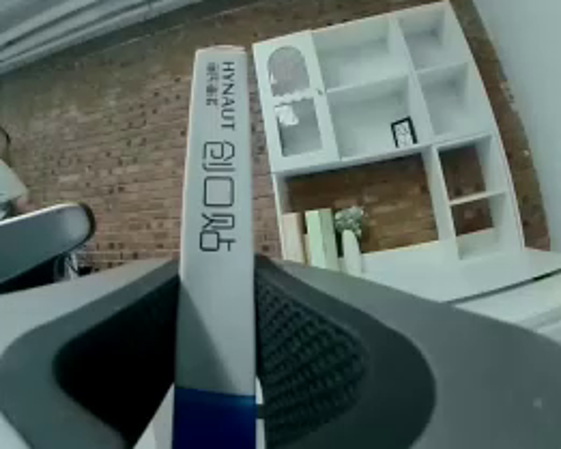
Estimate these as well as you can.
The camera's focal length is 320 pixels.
The camera's distance to the white shelf at (385, 134) comes out to 158 centimeters.
Compared with the box at (218, 211), pixel (248, 11) is farther from the lens by 162 centimeters.
The camera is separated from pixel (471, 108) by 140 centimeters.
From the camera's viewpoint, the farther of pixel (132, 254) and pixel (469, 84) is pixel (132, 254).
Pixel (138, 112) lies at roughly 189 centimeters from the camera.
